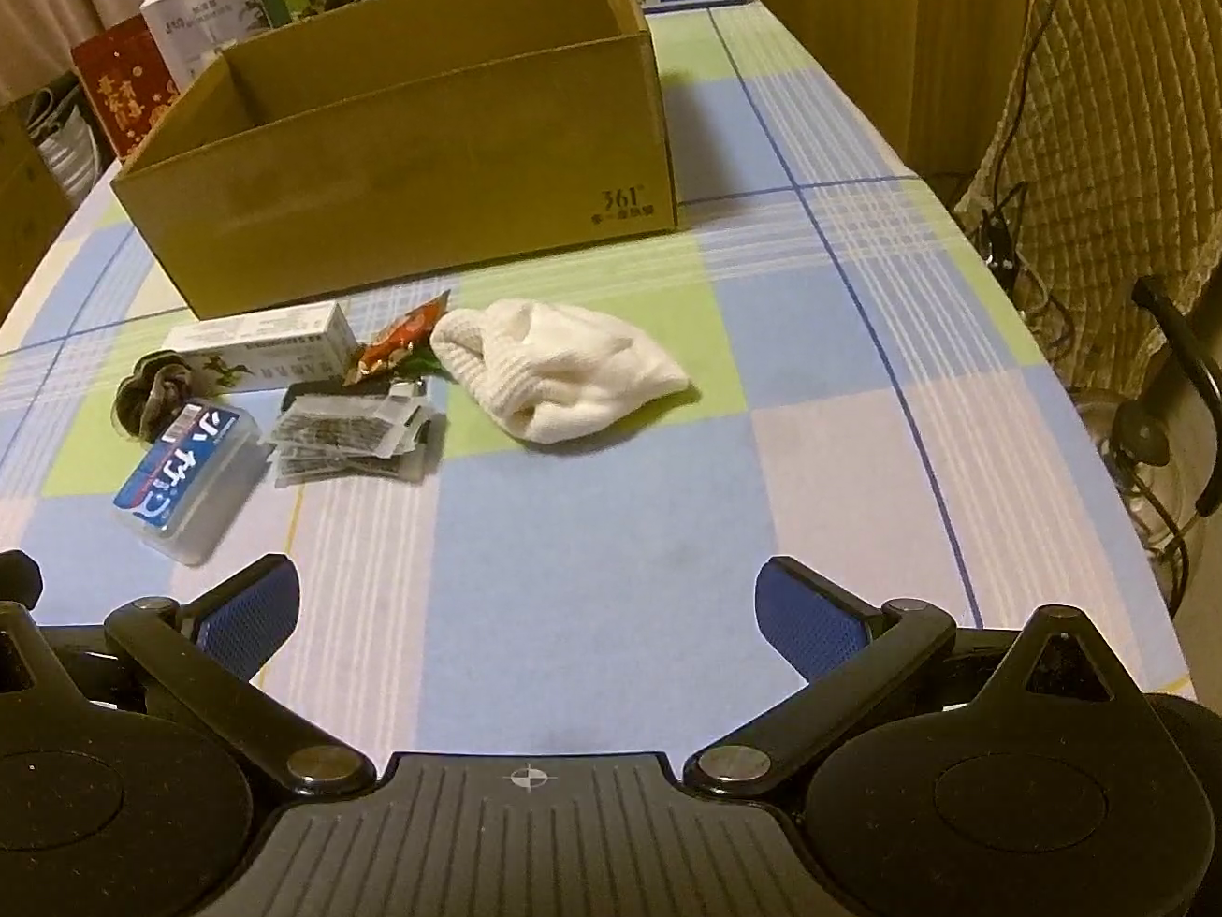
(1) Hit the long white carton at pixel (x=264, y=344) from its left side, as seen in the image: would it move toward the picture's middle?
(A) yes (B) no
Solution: (A)
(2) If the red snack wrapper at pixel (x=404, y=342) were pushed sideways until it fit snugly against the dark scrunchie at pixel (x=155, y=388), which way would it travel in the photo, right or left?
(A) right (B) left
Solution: (B)
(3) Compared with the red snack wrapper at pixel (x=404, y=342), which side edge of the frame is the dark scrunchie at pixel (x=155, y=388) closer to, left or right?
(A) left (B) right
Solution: (A)
